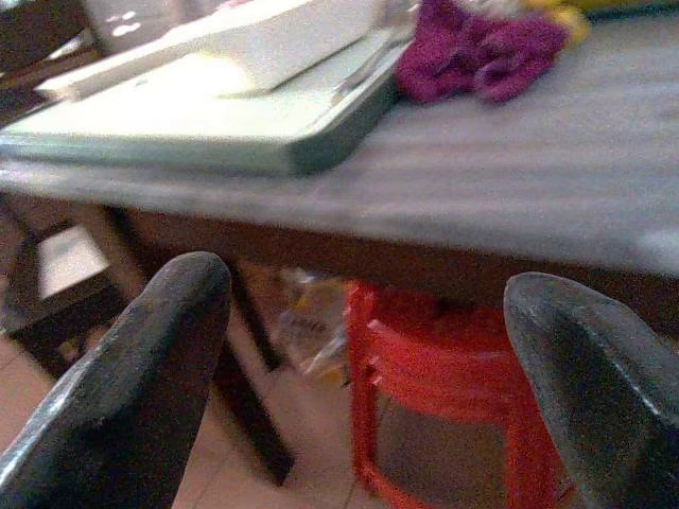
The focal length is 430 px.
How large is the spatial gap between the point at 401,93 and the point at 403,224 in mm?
157

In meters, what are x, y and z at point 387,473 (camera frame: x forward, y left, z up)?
(0.833, -0.083, -0.429)

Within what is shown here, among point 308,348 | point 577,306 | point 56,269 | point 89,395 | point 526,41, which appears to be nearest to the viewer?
point 89,395

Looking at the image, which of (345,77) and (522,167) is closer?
(522,167)

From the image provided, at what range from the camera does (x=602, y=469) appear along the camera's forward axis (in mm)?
70

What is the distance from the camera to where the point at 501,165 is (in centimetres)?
22.9

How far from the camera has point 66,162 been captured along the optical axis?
36.4 cm

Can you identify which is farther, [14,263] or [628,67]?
[14,263]

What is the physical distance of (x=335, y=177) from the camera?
0.251m

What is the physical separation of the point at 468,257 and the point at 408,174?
5.9cm

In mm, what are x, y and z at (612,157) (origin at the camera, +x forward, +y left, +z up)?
(215, -134, 48)

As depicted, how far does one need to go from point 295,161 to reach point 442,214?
0.318ft

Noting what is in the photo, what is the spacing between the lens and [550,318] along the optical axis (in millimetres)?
85

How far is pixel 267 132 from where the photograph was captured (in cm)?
26.3

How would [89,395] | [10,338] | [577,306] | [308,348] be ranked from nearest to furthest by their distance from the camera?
[89,395], [577,306], [10,338], [308,348]

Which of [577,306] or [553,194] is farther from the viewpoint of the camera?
[553,194]

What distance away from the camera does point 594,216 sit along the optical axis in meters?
0.182

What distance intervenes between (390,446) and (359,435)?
0.584ft

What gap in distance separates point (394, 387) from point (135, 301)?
48.6 cm

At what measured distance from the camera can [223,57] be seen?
315 millimetres

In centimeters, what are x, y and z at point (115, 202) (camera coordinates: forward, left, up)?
(32.3, 17.3, 3.8)

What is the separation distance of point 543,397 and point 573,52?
353 millimetres

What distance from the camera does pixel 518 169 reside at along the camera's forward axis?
0.730 feet
